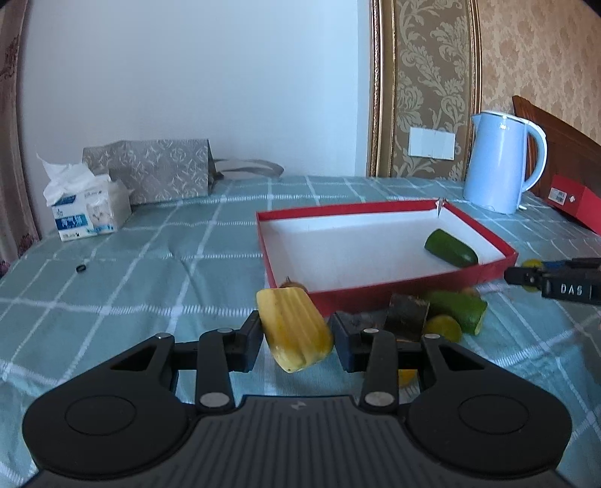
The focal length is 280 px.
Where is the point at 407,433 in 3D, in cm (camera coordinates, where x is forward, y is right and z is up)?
(4.8, 2.4, -3.9)

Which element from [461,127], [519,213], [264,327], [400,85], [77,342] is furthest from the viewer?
[461,127]

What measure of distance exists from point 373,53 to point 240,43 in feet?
1.25

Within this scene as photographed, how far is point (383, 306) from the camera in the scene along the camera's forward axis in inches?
10.07

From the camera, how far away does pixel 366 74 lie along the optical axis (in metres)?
0.67

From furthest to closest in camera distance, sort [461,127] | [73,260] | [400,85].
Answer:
1. [461,127]
2. [400,85]
3. [73,260]

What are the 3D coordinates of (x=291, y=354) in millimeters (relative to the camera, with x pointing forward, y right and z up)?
(121, -3, -48)

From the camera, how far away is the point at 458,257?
0.30m

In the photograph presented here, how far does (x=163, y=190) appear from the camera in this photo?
505 millimetres

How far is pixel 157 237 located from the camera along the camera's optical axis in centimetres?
39.1

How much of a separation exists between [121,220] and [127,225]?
0.050 ft

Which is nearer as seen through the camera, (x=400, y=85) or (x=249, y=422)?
(x=249, y=422)

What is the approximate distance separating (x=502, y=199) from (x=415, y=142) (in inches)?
13.18

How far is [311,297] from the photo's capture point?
0.757ft

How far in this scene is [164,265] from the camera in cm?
32.0

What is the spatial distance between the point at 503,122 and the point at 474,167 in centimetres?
13.8

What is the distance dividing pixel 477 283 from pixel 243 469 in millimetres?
332

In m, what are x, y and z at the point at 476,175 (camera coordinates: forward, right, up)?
(0.551, 0.421, 0.176)

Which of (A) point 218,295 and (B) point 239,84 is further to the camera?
(B) point 239,84

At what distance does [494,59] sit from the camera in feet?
2.18

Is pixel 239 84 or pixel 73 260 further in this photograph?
pixel 239 84

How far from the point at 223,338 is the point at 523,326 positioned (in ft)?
0.98

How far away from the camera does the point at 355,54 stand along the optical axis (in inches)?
27.31
